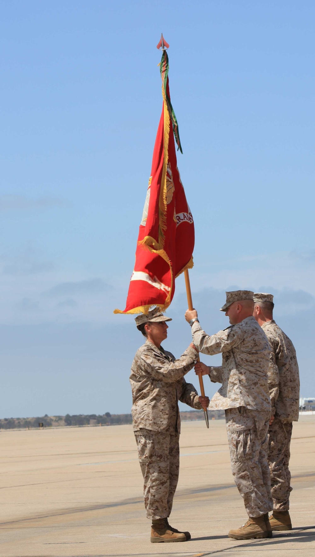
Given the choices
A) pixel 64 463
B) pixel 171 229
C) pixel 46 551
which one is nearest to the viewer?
pixel 46 551

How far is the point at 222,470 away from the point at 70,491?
483 cm

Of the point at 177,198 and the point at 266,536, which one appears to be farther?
the point at 177,198

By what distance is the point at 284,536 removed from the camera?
14.4m

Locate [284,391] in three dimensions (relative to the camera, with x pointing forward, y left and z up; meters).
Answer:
(16.13, -1.27, -1.13)

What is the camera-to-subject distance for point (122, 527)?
1650 cm

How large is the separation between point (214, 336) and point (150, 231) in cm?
260

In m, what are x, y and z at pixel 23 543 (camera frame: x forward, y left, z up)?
(15.02, 1.25, -2.47)

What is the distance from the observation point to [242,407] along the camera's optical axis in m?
14.4

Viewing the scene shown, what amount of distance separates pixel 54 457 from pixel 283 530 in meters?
23.3

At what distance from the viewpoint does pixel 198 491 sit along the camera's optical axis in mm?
22839

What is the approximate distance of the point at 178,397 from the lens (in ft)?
51.5

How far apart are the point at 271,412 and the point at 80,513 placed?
4463mm

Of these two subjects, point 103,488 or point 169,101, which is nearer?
point 169,101

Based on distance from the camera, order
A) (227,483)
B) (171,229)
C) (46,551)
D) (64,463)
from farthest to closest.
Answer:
(64,463) > (227,483) > (171,229) > (46,551)

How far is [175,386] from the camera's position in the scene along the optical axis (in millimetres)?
15547

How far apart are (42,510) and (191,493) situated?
2.89 metres

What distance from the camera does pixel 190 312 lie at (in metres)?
15.4

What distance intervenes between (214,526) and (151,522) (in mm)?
654

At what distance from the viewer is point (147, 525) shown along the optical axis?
1673 cm

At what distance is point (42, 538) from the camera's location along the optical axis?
15.5m

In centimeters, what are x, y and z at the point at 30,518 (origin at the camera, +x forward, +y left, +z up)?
(1902, 151, -283)

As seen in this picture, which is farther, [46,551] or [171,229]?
[171,229]
